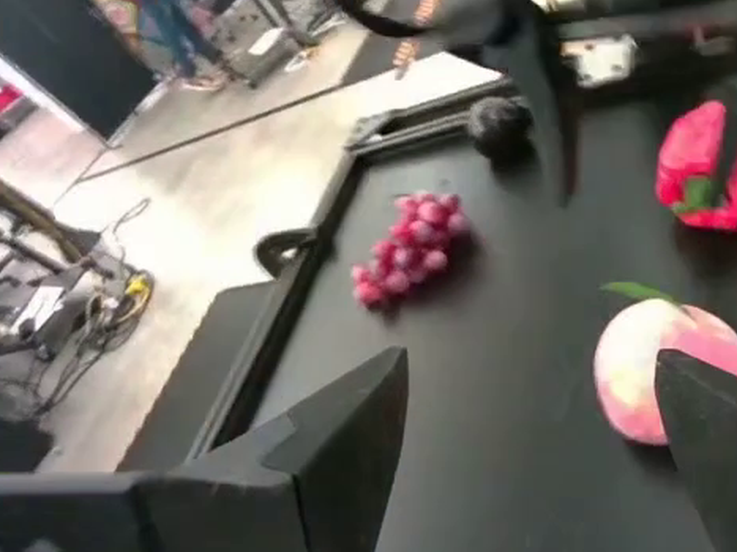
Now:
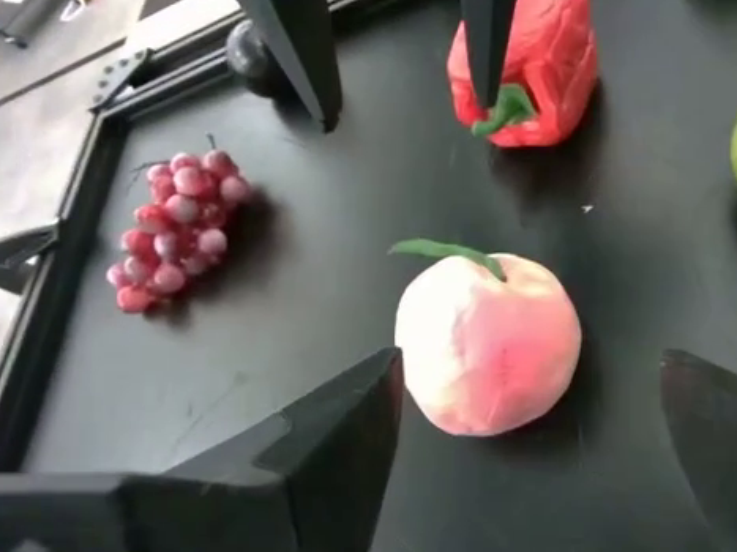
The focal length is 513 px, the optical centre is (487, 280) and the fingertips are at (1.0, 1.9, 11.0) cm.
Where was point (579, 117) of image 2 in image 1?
out of view
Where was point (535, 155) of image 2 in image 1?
[712, 237]
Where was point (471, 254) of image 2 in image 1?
[670, 300]
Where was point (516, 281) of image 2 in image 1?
[705, 326]
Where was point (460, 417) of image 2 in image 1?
[644, 419]
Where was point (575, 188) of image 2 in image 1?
out of view
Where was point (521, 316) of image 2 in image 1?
[710, 351]
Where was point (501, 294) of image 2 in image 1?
[697, 331]
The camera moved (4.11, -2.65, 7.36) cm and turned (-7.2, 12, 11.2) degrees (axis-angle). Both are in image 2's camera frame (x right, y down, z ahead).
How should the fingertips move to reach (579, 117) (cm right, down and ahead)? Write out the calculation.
Same point in image 1: out of view, so can't triangulate
Depth ≈ 27.6 cm
Right of the camera = (x − centre x) × depth / focal length = (579 − 487) × 27.6 / 513 = 4.9 cm
Down from the camera = (y − centre y) × depth / focal length = (117 − 280) × 27.6 / 513 = -8.8 cm
Offset = (right, down, depth) − fingertips = (4.9, -8.8, 27.6) − (1.0, 1.9, 11.0) = (3.9, -10.7, 16.6) cm
Between the fingers? no
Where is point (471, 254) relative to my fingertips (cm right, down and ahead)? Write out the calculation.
Same point in image 1: (670, 300)
Lens distortion: small
Corrected for the turn = (670, 300) rotated by (7.2, -12, -11.2) degrees = (551, 212)
Parallax in x = 551 − 471 = 80 px
Pixels from centre = 551 − 487 = 64 px
Depth = (focal length × move right − pixels from centre × move ahead) / parallax = (513 × 4.11 − 64 × 7.36) / 80 = (2108.43 − 471.04) / 80 = 1637.39 / 80 = 20.5 cm
Right of the camera = (x − centre x) × depth / focal length = (471 − 487) × 20.5 / 513 = -0.6 cm
Down from the camera = (y − centre y) × depth / focal length = (254 − 280) × 20.5 / 513 = -1.0 cm
Offset = (right, down, depth) − fingertips = (-0.6, -1.0, 20.5) − (1.0, 1.9, 11.0) = (-1.6, -2.9, 9.5) cm
Between the fingers? no
